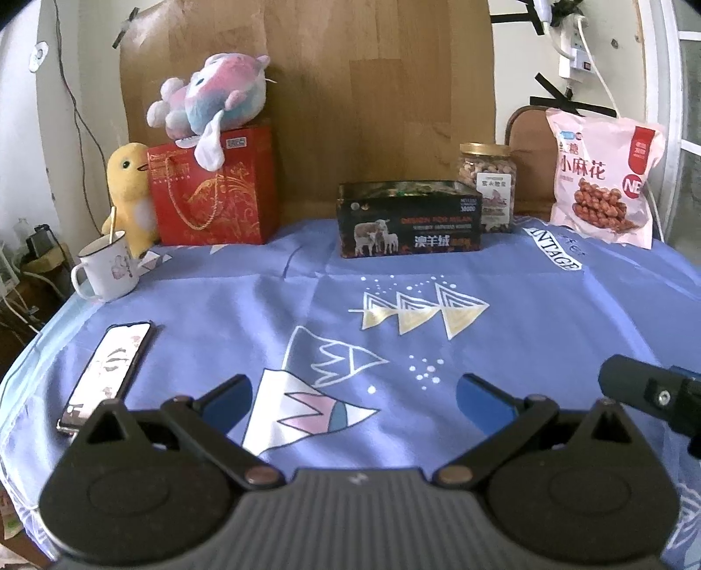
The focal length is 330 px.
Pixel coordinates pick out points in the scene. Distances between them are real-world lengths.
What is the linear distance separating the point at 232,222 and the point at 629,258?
65.3cm

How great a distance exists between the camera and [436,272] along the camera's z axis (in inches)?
15.45

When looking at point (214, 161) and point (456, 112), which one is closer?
point (214, 161)

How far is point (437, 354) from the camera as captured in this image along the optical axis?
27.6 centimetres

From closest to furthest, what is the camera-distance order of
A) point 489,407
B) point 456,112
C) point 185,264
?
point 489,407, point 185,264, point 456,112

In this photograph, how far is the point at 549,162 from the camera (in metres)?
0.508

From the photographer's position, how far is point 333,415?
23.1 cm

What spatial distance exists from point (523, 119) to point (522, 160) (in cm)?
8.1

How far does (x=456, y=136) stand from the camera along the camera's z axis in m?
0.526

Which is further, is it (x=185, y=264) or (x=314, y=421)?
(x=185, y=264)

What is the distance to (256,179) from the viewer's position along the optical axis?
0.465 meters

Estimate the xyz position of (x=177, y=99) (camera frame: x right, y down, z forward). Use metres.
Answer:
(-0.304, -0.338, 0.408)

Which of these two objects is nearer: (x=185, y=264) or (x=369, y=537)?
(x=369, y=537)

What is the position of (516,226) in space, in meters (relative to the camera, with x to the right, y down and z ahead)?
(0.279, -0.132, 0.521)

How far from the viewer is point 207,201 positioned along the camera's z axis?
0.476m

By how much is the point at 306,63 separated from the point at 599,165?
0.538 metres

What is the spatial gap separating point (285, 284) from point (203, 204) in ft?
0.774

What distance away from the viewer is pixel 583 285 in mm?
342

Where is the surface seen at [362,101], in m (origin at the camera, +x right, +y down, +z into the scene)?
(0.007, -0.351, 0.497)

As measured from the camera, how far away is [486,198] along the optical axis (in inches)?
19.18

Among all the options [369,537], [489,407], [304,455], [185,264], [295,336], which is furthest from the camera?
[185,264]

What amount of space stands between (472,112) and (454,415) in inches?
20.69

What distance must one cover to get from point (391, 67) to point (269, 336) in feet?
1.586
